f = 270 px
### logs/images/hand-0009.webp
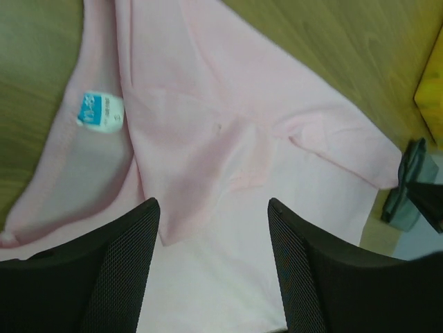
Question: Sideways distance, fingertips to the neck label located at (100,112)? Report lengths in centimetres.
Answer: Left 8 centimeters.

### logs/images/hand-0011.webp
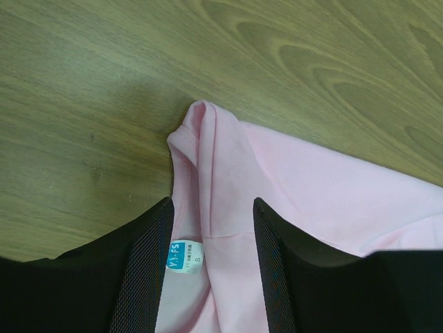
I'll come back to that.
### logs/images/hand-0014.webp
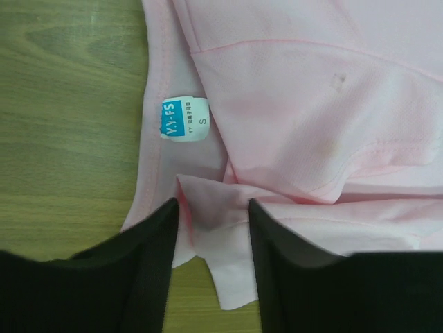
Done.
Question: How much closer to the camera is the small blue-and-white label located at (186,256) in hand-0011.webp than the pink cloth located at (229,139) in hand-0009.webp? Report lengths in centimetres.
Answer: 6 centimeters.

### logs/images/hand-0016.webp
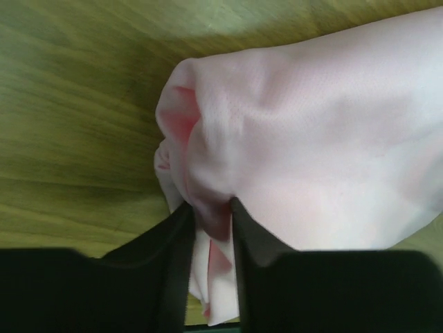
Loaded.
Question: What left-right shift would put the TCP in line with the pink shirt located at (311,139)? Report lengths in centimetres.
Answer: Right 4 centimeters.

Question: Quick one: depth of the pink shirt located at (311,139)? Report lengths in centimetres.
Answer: Approximately 12 centimeters.

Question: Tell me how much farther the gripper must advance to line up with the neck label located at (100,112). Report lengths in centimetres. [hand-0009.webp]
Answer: Approximately 7 centimeters.

